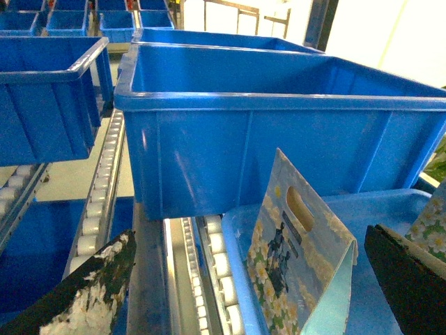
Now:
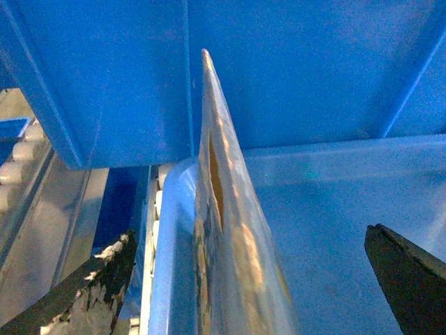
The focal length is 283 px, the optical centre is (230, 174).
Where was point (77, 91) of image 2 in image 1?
[176, 167]
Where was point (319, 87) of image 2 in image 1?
[317, 162]
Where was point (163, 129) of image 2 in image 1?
[221, 190]
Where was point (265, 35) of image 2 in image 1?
[288, 135]
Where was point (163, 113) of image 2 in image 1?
[224, 179]
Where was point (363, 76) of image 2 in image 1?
[342, 155]
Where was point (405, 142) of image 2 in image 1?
[371, 195]
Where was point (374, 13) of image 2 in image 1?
[346, 123]
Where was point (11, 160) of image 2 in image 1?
[84, 216]
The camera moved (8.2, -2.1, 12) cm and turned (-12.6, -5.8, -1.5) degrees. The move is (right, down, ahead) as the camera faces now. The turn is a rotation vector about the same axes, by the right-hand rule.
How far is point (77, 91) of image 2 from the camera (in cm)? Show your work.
Same point in image 1: (176, 167)
Lens distortion: small
Corrected for the turn = (176, 167) rotated by (12.6, 5.8, 1.5) degrees = (205, 103)
Parallax in x = 205 - 77 = 128 px
Pixels from centre = 205 - 230 = -25 px
Depth = (focal length * move right - pixels from centre * move ahead) / parallax = (283 * 8.2 - (-25) * 12) / 128 = (2320.6 - (-300)) / 128 = 2620.6 / 128 = 20.5 cm
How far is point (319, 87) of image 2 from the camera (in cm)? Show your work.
Same point in image 1: (317, 162)
Lens distortion: small
Corrected for the turn = (317, 162) rotated by (12.6, 5.8, 1.5) degrees = (354, 99)
Parallax in x = 354 - 319 = 35 px
Pixels from centre = 354 - 230 = 124 px
Depth = (focal length * move right - pixels from centre * move ahead) / parallax = (283 * 8.2 - 124 * 12) / 35 = (2320.6 - 1488) / 35 = 832.6 / 35 = 23.8 cm
